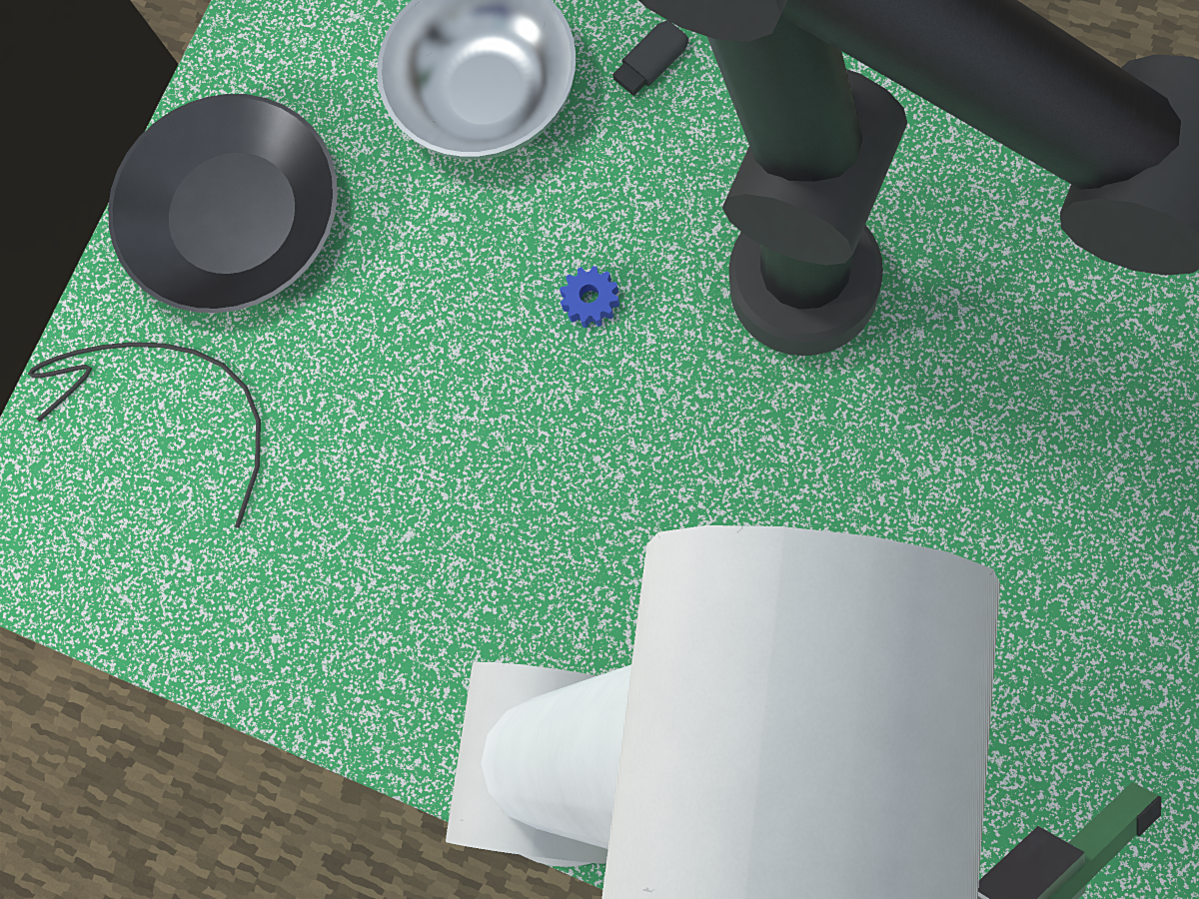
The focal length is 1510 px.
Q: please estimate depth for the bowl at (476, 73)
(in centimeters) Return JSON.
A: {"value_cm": 99.1}
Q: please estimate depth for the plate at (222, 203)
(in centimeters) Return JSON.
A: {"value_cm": 98.6}
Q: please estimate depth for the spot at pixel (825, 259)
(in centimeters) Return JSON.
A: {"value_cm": 77.2}
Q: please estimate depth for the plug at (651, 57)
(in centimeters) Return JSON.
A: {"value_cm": 97.2}
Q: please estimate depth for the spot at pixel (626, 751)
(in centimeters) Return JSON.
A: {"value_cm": 32.7}
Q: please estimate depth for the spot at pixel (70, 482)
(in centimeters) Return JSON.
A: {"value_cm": 95.4}
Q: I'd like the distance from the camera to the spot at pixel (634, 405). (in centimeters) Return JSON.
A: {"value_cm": 92.9}
